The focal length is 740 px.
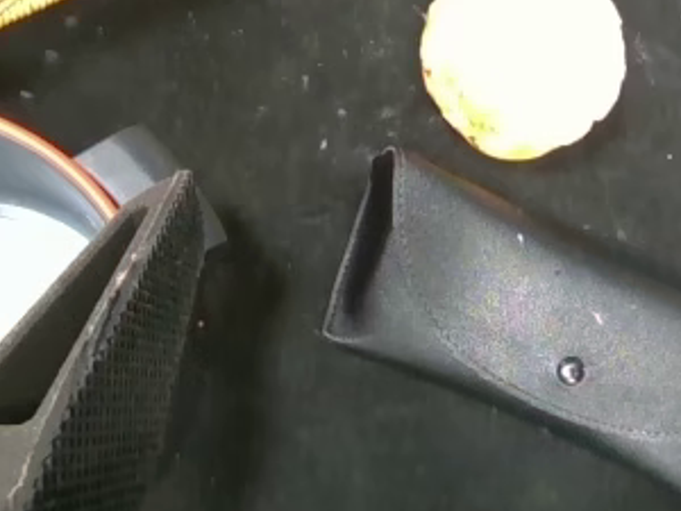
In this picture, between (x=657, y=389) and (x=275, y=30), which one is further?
(x=275, y=30)

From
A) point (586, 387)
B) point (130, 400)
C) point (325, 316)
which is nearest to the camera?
point (130, 400)

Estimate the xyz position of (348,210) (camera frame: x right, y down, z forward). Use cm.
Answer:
(0.4, -1.7, 28.0)

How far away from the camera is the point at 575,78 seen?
0.833 feet

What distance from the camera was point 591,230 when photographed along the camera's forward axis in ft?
0.951

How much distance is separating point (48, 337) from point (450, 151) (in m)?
0.220

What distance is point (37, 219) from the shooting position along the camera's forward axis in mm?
262

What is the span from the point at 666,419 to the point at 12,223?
23.6 cm

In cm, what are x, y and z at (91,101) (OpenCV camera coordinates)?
(-9.0, -5.7, 27.5)

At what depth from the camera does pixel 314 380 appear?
26.6 centimetres

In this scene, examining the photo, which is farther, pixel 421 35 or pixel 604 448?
pixel 421 35

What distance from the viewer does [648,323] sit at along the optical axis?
247 millimetres

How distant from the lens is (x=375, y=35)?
29.5 cm

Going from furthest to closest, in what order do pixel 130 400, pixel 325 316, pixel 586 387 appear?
pixel 325 316 → pixel 586 387 → pixel 130 400

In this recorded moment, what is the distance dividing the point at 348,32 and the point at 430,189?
0.289 ft

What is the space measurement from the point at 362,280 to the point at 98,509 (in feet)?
0.611

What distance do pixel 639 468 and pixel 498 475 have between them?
54 millimetres

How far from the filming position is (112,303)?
93mm

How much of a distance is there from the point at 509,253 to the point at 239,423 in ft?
0.358

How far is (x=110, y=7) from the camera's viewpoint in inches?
11.15

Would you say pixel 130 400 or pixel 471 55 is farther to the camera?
pixel 471 55

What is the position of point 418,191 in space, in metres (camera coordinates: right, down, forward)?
(0.027, -0.021, 0.245)

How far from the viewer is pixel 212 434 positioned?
25.8 cm
